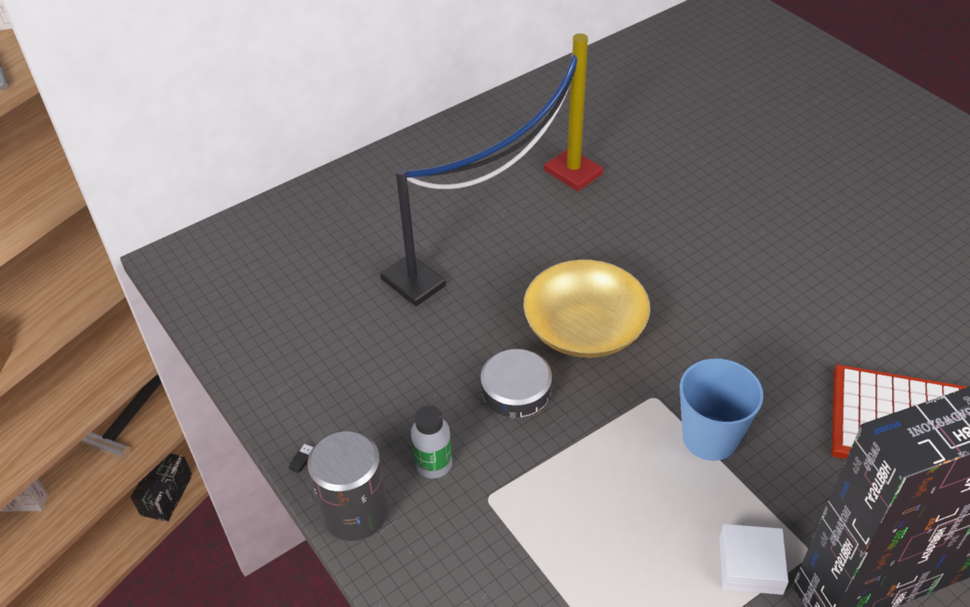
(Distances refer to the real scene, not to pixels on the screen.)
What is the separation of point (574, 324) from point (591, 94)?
0.496 metres

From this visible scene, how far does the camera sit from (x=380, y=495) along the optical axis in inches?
42.35

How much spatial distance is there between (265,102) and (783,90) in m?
0.817

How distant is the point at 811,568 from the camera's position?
1.003m

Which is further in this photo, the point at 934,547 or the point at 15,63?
the point at 15,63

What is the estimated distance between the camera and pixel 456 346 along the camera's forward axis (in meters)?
1.289

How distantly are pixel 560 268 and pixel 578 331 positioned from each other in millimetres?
90

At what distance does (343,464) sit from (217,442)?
80.9 centimetres

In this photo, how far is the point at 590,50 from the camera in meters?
1.719

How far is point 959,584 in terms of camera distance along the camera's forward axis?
3.462 ft

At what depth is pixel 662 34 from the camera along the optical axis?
1.746m

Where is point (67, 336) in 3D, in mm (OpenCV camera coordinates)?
(-690, 54, 1678)

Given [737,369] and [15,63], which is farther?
[15,63]

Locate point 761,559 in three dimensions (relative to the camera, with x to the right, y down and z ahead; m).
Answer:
(0.285, 0.263, 1.046)

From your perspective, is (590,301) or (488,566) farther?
(590,301)

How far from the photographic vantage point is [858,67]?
5.469 ft

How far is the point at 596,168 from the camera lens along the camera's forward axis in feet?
4.893
